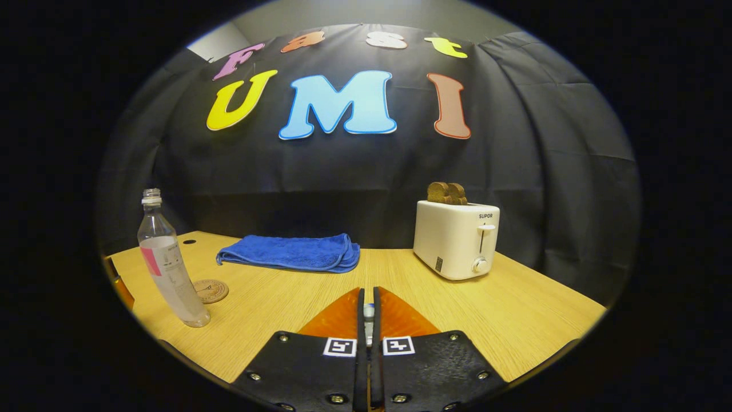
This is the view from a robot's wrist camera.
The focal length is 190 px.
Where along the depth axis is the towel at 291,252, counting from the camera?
15.7 inches
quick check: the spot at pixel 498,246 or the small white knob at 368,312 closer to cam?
the small white knob at 368,312
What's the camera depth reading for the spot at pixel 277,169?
19.4 inches
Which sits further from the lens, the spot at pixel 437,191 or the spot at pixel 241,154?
the spot at pixel 241,154
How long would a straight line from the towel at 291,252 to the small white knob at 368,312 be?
13.8 inches
